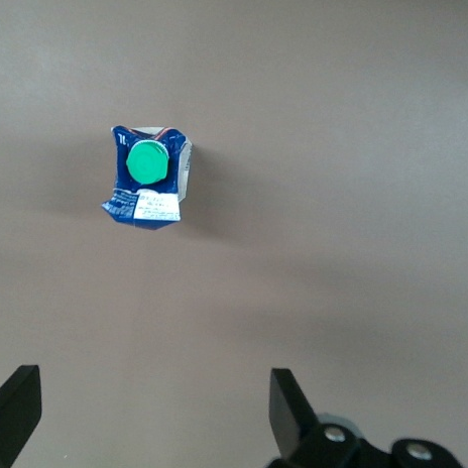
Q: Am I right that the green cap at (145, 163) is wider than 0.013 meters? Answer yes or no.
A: yes
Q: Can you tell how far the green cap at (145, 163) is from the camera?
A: 0.298 meters
